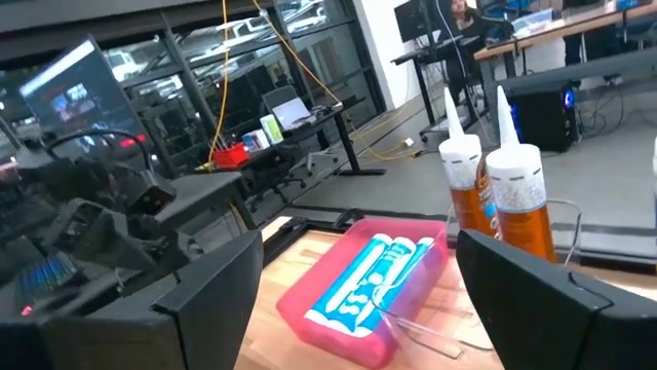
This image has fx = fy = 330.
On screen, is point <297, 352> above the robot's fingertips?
no
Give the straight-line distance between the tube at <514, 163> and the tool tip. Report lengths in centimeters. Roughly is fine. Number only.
28
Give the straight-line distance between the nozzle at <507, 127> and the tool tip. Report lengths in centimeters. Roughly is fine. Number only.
28
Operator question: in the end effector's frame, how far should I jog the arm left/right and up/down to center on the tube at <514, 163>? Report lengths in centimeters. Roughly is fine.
right: 17; down: 4
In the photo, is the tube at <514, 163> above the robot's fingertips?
yes
